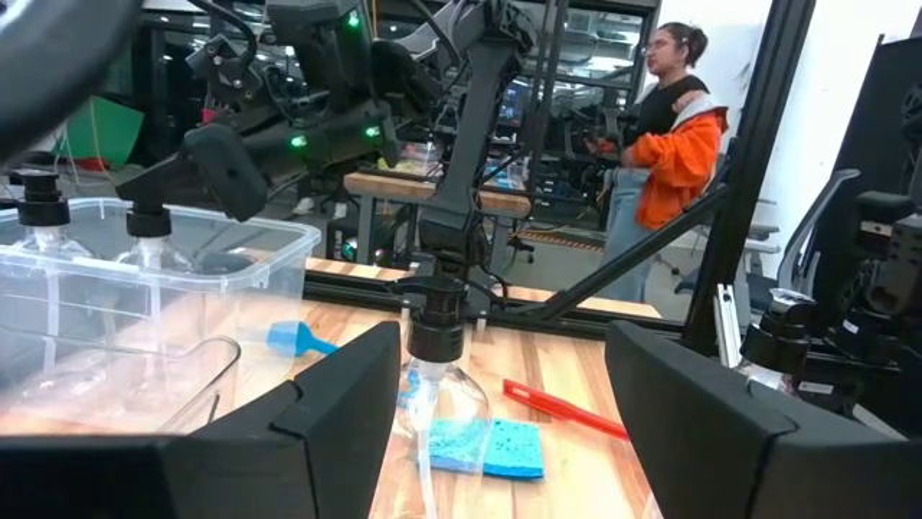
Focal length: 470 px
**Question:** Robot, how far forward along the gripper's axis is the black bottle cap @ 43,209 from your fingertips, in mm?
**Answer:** 233 mm

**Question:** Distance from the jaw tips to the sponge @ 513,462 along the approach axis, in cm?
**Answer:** 20.1 cm

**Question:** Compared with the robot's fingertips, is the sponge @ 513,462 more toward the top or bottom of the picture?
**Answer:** Bottom

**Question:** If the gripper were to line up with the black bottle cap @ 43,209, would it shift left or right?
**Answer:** Left

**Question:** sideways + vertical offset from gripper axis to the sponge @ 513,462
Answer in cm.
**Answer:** 2.9 cm to the right, 22.3 cm down

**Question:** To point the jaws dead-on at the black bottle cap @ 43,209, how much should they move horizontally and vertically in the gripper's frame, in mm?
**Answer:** 319 mm to the left, 23 mm down

